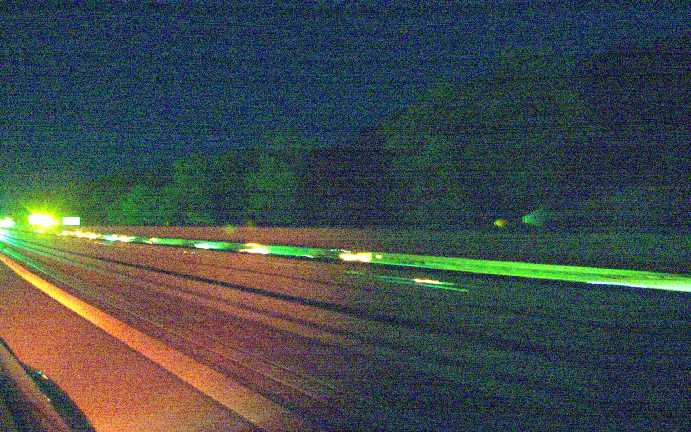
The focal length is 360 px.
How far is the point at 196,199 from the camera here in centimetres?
7268

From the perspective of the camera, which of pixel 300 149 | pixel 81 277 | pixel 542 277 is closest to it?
pixel 542 277

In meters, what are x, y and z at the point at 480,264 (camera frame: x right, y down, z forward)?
(1.12, 0.38, 2.87)

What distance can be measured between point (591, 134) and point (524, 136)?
9.67 meters

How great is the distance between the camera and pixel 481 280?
2.23 meters

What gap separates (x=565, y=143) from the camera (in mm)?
33863

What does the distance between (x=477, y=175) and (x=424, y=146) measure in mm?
6760

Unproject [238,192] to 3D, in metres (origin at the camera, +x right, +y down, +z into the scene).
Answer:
(-19.95, -4.28, 70.57)

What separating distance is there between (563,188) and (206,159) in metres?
62.0

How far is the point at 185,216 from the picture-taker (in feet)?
210

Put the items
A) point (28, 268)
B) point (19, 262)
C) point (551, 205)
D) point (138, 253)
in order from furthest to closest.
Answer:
point (551, 205) > point (138, 253) > point (19, 262) > point (28, 268)

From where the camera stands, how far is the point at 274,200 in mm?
52877

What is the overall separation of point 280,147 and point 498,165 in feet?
101

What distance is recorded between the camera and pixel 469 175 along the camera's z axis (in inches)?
1362

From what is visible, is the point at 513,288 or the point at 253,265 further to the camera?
the point at 253,265

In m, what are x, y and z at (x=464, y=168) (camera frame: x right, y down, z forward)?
(14.30, -5.20, 41.25)

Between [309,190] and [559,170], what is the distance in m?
47.9

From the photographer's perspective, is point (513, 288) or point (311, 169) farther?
point (311, 169)

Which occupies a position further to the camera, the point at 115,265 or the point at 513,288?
the point at 115,265

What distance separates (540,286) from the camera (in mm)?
2007

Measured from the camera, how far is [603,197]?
7162 centimetres

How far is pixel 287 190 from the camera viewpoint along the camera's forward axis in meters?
49.8

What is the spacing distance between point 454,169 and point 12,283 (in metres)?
36.2
